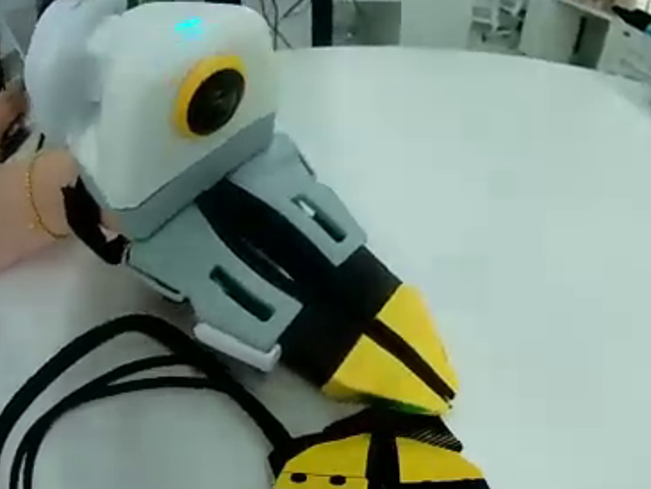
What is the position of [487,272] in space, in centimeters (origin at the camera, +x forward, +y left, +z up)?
(19.1, -8.7, -1.5)

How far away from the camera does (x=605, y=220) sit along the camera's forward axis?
0.218 m

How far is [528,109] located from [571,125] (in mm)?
51

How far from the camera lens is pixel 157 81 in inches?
3.79

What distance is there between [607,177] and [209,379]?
33.4 cm

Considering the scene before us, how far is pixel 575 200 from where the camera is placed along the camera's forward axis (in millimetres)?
235

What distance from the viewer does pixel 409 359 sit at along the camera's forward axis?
0.138 meters

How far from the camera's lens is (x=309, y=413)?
0.143 metres

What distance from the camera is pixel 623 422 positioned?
119 millimetres

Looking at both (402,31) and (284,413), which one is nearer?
(284,413)

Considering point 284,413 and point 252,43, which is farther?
point 284,413

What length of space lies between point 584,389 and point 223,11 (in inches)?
8.33

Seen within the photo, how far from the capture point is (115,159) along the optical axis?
0.106 metres

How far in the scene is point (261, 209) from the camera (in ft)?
0.485

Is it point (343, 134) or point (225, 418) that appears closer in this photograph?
point (225, 418)

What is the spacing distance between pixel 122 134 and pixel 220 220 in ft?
0.184

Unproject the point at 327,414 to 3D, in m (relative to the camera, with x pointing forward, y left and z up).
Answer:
(0.143, 0.001, -0.069)
